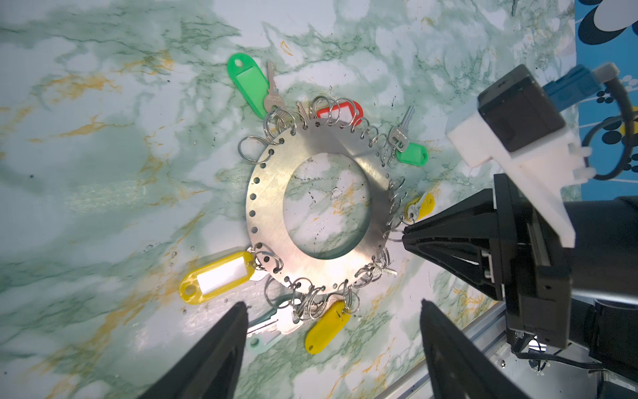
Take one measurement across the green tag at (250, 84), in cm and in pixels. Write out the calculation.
Real span ≈ 2.2 cm
Endpoints: (240, 92), (264, 75)
Apparent span = √((264 - 240)² + (92 - 75)²) = 29 px
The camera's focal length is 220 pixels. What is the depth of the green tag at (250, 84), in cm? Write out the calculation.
Distance = focal length · real span / apparent span = 220 · 2.2 / 29 = 16.7 cm
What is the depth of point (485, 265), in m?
0.161
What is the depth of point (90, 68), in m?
0.126
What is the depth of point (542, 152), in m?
0.115
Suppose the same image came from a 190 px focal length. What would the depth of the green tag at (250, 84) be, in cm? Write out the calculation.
Distance = focal length · real span / apparent span = 190 · 2.2 / 29 = 14.4 cm
